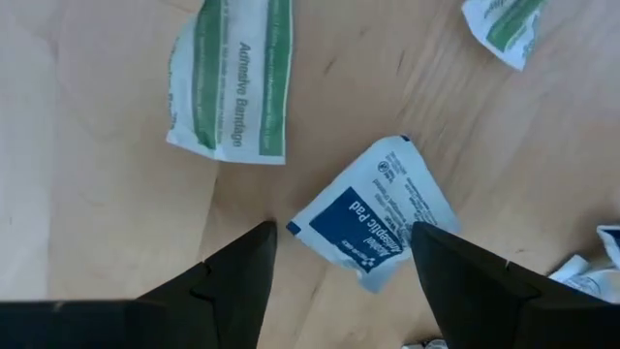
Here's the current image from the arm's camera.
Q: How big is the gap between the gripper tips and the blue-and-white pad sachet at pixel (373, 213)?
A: Around 0.019 m to the blue-and-white pad sachet at pixel (373, 213).
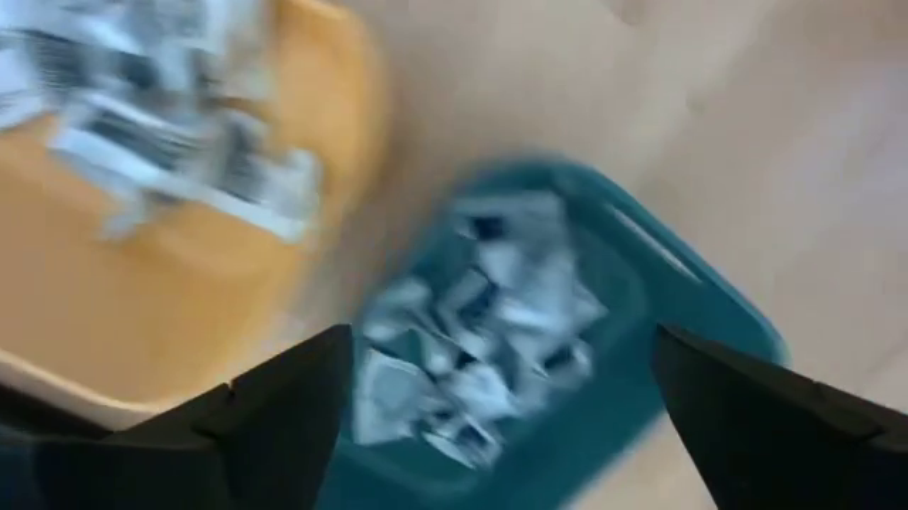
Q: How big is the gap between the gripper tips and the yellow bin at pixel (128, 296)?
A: Around 0.151 m to the yellow bin at pixel (128, 296).
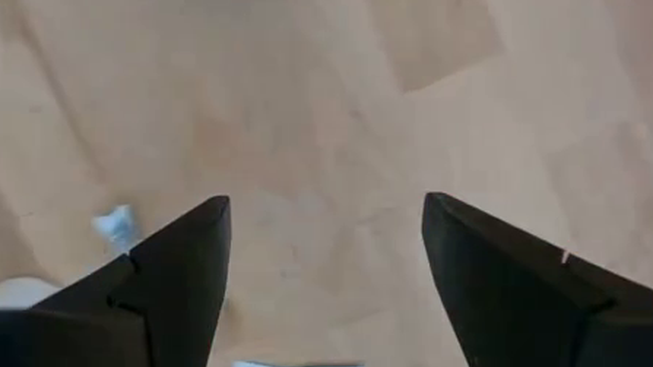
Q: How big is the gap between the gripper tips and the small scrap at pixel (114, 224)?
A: Around 0.140 m to the small scrap at pixel (114, 224).
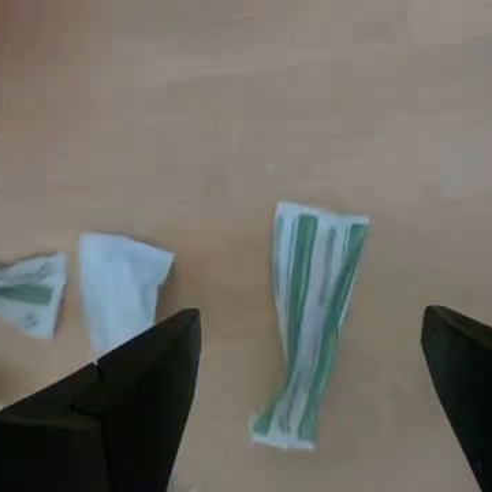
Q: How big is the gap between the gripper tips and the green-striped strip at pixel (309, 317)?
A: Around 0.056 m to the green-striped strip at pixel (309, 317).
